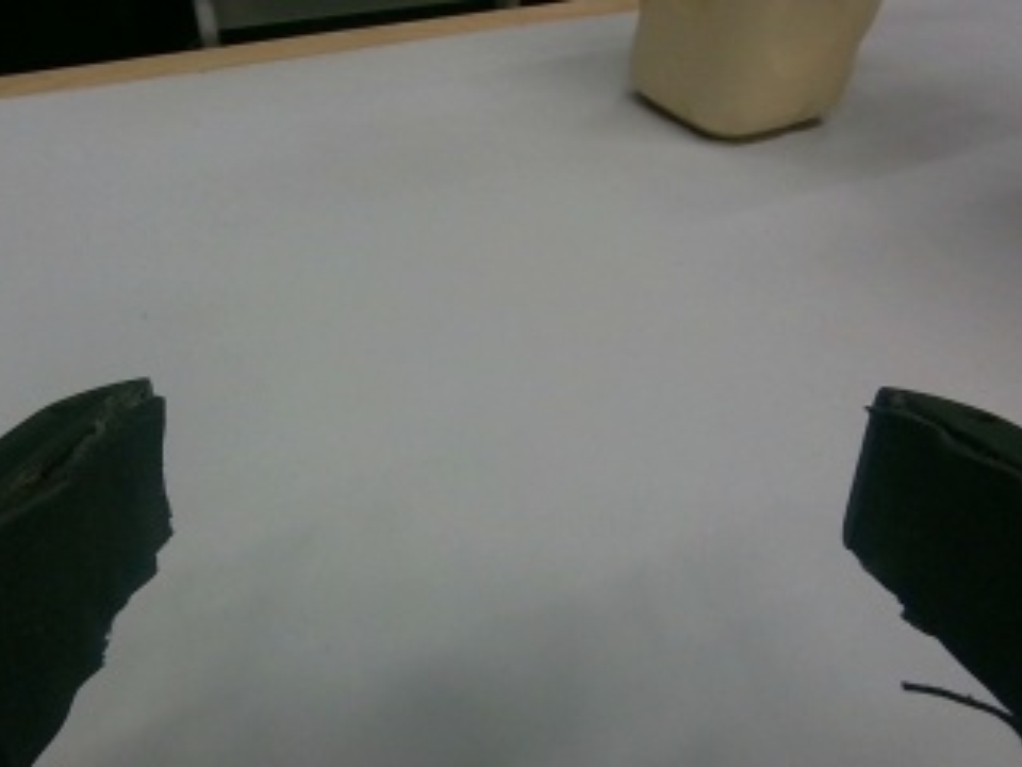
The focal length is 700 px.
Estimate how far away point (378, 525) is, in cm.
16.8
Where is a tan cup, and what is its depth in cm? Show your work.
Location: (742, 62)
Opposite edges: (633, 68), (851, 68)
Size in the image = 851 - 633 = 218 px
Real size ~ 9.6 cm
Depth = focal length * real size / size in the image = 700 * 9.6 / 218 = 30.8 cm
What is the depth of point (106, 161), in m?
0.30
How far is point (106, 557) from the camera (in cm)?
7.4
